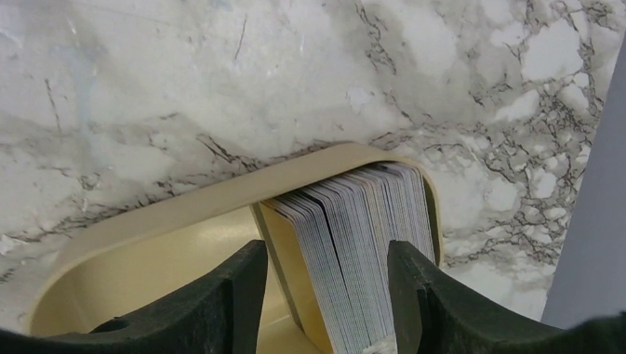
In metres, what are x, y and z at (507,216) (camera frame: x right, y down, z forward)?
(0.146, 0.030, 0.290)

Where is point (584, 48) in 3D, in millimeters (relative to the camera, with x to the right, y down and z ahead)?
(194, -92, 274)

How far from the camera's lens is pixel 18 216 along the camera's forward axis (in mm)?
182

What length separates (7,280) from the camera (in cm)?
18.7

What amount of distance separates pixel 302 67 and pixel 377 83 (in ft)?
0.14

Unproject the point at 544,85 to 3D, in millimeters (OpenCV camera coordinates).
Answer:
(161, -64, 269)

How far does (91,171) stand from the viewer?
187 mm

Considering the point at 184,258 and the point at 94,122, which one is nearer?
the point at 94,122

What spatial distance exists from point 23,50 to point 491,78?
242 millimetres

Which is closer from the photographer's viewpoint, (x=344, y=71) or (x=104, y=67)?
(x=104, y=67)

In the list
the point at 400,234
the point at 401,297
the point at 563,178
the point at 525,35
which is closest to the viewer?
the point at 401,297

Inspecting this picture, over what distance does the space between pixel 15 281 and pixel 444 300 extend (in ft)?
0.63

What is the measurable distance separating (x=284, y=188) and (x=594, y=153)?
0.965 ft

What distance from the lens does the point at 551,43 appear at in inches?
10.32

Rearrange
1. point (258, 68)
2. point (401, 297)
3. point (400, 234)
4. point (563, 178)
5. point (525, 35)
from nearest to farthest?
point (401, 297)
point (400, 234)
point (258, 68)
point (525, 35)
point (563, 178)

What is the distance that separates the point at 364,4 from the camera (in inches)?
8.29

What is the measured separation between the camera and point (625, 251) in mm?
311

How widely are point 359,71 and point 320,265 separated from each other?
11.0cm

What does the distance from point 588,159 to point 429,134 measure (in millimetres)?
180

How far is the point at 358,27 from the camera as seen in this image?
21.3cm

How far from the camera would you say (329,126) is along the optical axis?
22.1cm

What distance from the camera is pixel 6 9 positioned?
0.538 ft
